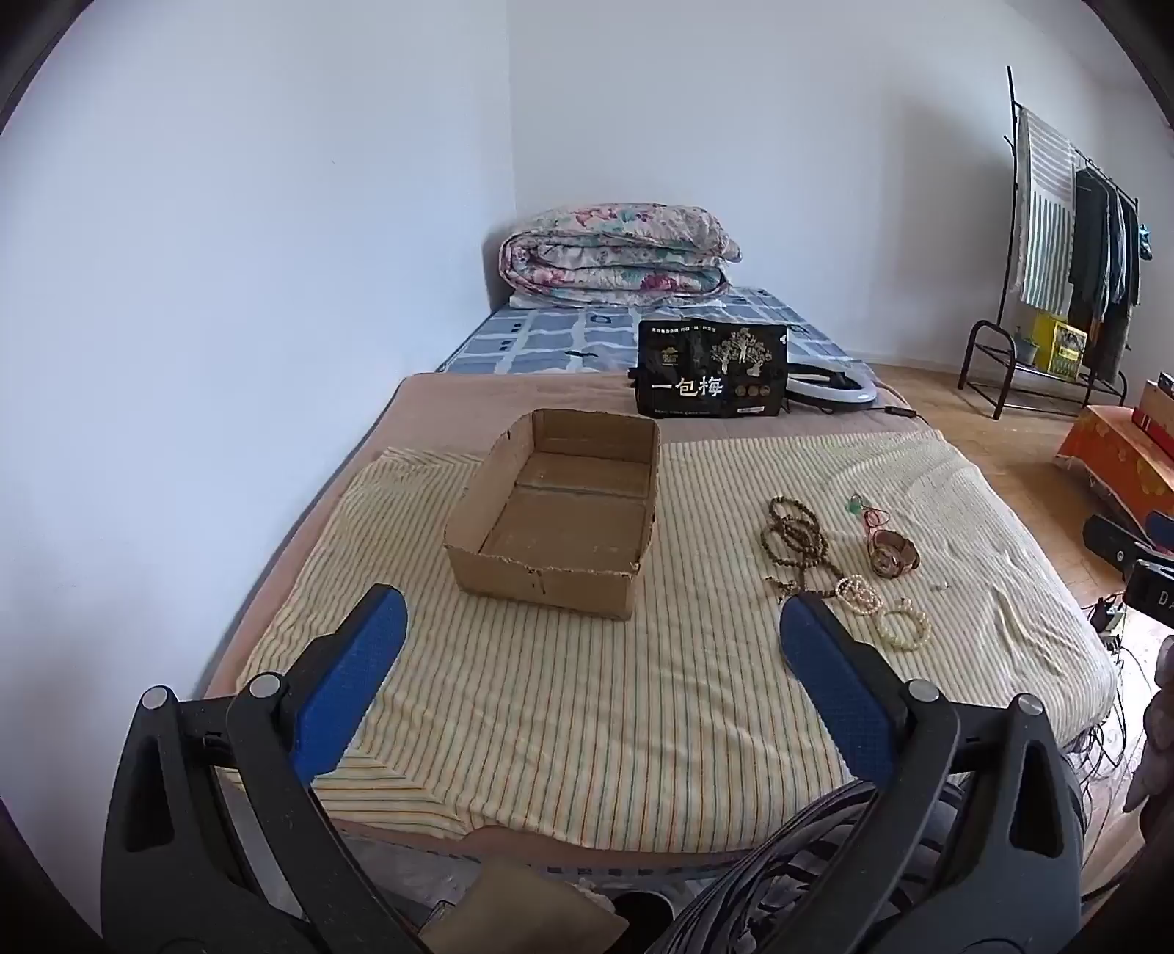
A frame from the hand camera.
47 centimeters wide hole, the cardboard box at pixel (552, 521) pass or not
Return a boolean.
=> True
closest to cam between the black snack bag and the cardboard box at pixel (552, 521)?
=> The cardboard box
